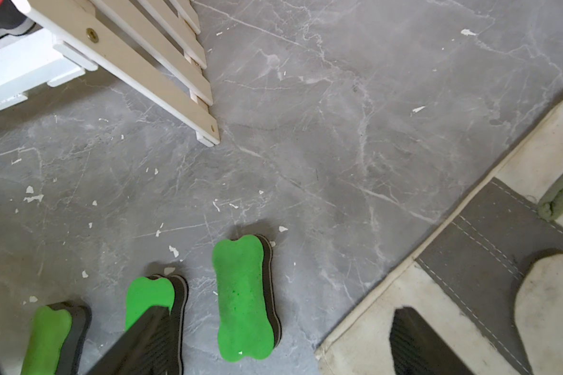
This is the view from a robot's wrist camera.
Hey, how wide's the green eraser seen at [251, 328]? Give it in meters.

0.037

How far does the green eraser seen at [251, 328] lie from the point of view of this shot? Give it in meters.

0.208

